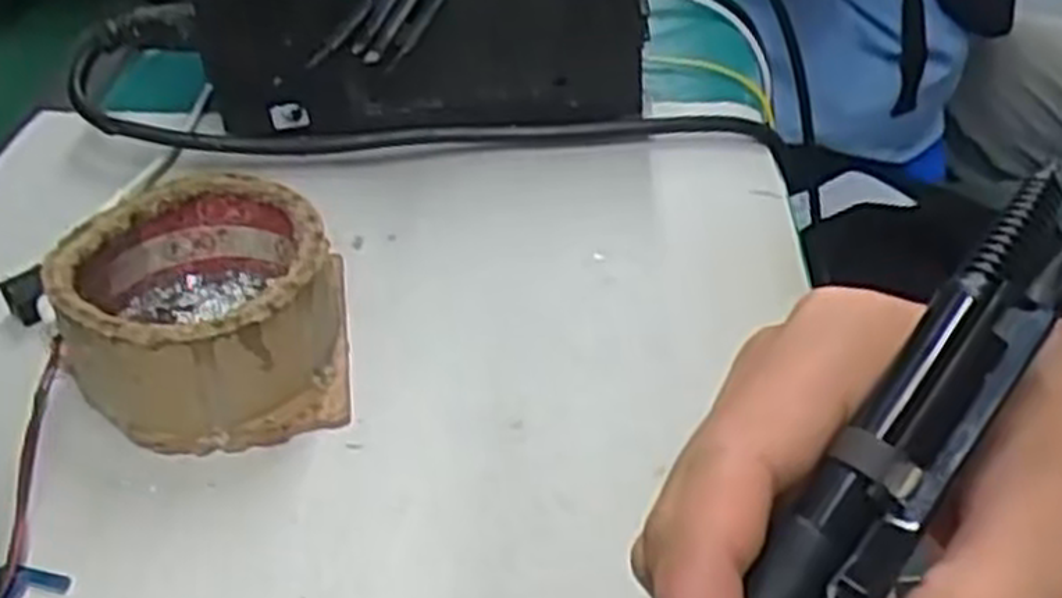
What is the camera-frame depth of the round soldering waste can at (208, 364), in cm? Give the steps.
Opposite edges: (43, 289), (344, 289)
True size across the view: about 9.7 cm
Apparent size = 344 - 43 = 301 px
Focal length: about 1100 px
Depth = focal length * true size / apparent size = 1100 * 9.7 / 301 = 35.4 cm
